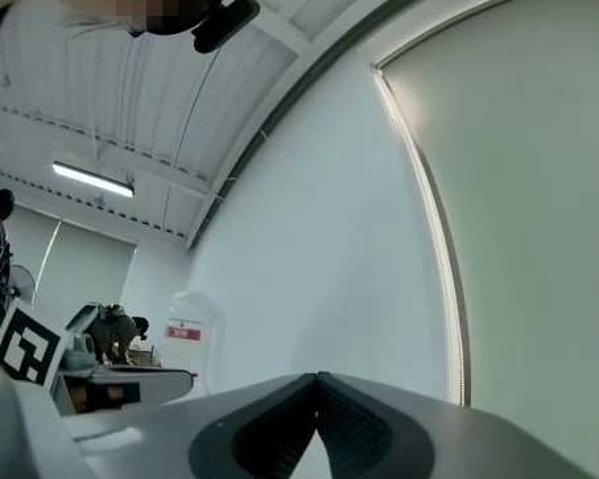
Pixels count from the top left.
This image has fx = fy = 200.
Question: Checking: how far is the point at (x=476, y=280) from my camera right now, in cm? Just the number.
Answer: 32.0

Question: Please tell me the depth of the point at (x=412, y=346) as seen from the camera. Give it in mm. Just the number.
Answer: 234

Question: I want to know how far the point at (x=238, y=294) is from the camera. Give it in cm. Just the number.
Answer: 87.7

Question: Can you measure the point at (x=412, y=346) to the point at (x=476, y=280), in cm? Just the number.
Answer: 23.9

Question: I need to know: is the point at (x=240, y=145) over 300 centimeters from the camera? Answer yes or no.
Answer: no

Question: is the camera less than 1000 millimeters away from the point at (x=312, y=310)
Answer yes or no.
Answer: yes

